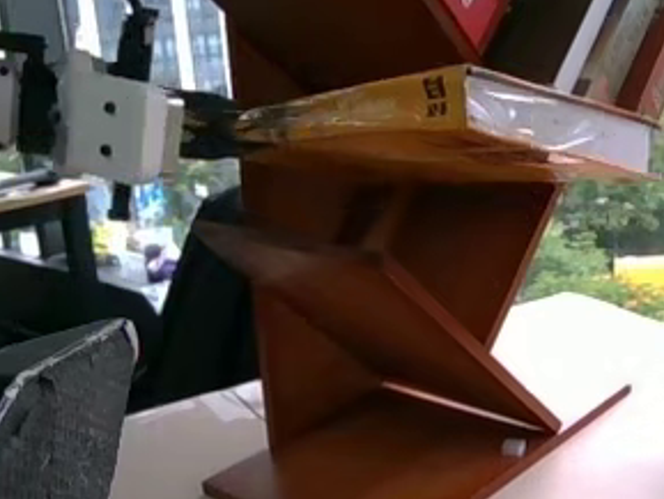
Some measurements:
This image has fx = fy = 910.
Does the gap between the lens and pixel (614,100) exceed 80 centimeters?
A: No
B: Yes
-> A
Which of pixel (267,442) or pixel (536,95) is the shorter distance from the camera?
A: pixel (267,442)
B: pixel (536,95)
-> B
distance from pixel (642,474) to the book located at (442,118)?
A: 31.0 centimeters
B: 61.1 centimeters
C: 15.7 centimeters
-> A
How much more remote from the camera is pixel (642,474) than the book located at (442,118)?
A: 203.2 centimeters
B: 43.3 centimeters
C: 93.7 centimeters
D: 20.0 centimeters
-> D
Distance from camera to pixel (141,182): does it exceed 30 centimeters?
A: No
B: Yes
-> B
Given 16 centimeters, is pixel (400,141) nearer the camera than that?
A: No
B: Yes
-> A
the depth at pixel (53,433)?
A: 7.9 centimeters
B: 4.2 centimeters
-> A
